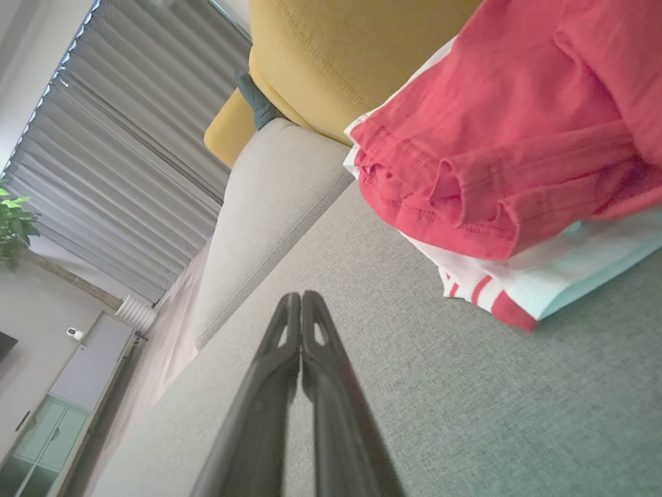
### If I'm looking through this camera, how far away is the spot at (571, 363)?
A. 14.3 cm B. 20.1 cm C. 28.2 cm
A

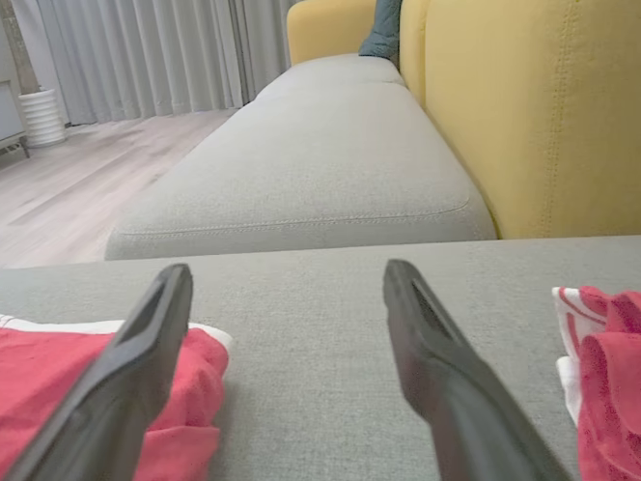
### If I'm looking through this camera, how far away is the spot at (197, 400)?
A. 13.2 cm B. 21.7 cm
B

